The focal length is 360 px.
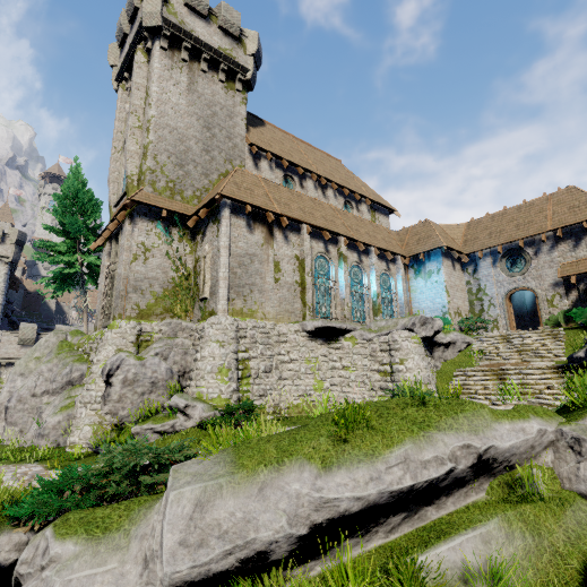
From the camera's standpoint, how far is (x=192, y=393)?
14167 mm

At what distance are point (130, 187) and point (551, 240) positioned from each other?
2467cm

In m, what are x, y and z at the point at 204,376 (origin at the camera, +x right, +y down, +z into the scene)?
(-3.45, 3.20, 14.36)

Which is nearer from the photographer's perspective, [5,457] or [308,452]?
[308,452]

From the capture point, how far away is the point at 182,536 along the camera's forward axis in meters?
5.32

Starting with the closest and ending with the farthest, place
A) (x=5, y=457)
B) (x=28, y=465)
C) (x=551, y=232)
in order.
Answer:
(x=28, y=465)
(x=5, y=457)
(x=551, y=232)

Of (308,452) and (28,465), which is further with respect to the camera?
(28,465)

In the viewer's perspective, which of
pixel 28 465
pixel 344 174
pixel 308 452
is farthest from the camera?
pixel 344 174

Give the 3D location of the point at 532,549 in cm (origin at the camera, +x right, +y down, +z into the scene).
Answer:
(346, 369, 511)

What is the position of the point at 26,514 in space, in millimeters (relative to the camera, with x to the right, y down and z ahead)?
(-4869, 4034, 6965)

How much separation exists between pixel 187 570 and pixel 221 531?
631 mm

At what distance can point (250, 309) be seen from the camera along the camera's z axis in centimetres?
1736

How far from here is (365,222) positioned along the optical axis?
26.7 metres

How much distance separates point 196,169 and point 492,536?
66.8ft

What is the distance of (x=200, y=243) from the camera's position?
745 inches

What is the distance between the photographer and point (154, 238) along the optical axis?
18.2 m

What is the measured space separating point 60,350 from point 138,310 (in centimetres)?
792

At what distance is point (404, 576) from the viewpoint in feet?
15.7

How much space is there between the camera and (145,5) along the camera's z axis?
20309 millimetres

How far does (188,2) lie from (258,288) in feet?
58.1

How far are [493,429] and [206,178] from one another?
1915 cm

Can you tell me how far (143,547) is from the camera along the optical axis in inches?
235

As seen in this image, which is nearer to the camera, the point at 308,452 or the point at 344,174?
the point at 308,452
